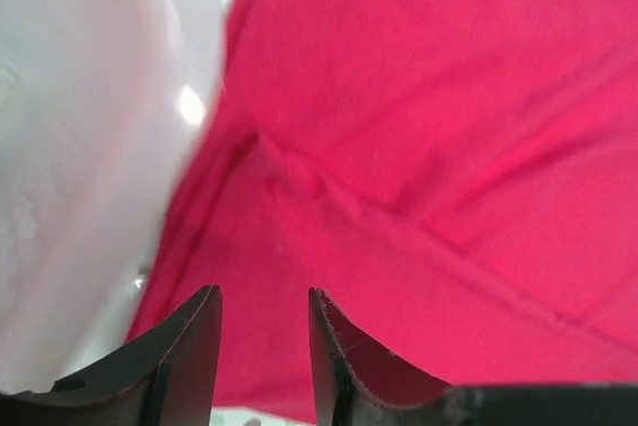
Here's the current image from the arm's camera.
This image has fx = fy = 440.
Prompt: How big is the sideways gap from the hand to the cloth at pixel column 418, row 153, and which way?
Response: 7.5 cm to the right

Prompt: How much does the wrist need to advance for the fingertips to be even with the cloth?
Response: 9.1 cm

